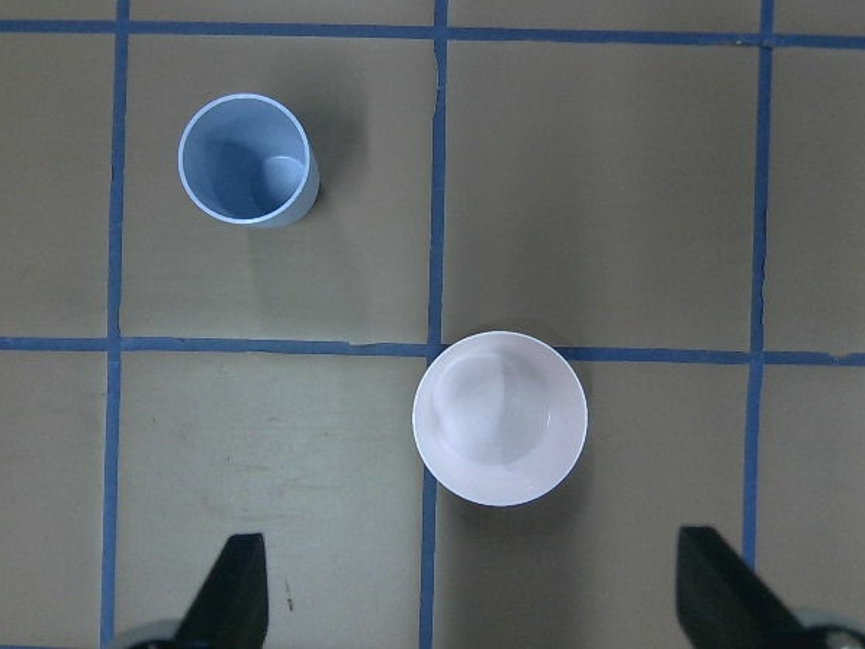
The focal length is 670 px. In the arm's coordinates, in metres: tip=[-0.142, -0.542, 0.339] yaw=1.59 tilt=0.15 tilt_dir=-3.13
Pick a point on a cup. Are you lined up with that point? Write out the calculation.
Cup: at (247, 166)
Spot straight below the gripper: (435, 399)
Gap right in the picture ≈ -0.135 m
Gap up in the picture ≈ 0.174 m
Picture right, in the arm's axes = (cos(yaw), sin(yaw)) = (cos(1.59), sin(1.59)) = (-0.019, 1.000)
Picture up, in the arm's axes = (-sin(yaw), cos(yaw)) = (-1.000, -0.019)
Move = gap right · picture right + gap up · picture up = -0.135 · (-0.019, 1.000) + 0.174 · (-1.000, -0.019) = (-0.171, -0.138) m
Target = tip + move = (-0.142, -0.542) + (-0.171, -0.138) = (-0.313, -0.680) m
Distance to move = √((-0.171)² + (-0.138)²) = 0.220 m
Lined up (within 0.02 m)? 0.220 ≥ 0.02, so no
